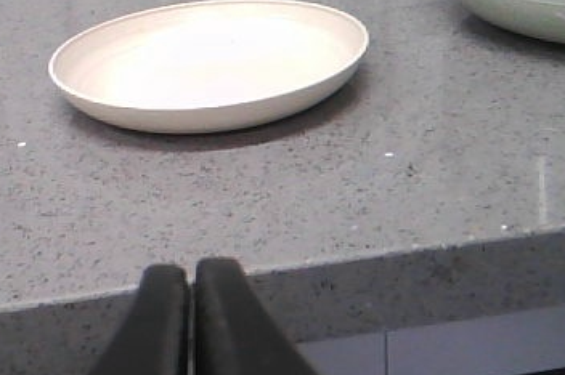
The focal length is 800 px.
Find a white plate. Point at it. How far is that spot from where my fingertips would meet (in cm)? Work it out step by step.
Where the fingertips would meet: at (189, 318), depth: about 12.0 cm
White plate: at (217, 64), depth: about 52.8 cm
Ahead = object depth - fingertip depth = 52.8 - 12.0 = 40.8 cm
Right of the fingertips: about 2.0 cm
Down from the fingertips: about -6.5 cm
Total distance = sqrt(ahead^2 + right^2 + down^2) = sqrt(40.8^2 + 2.0^2 + (-6.5)^2) = 41.4 cm
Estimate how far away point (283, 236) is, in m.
0.340
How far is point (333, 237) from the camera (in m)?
0.336
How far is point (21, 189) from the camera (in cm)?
40.6
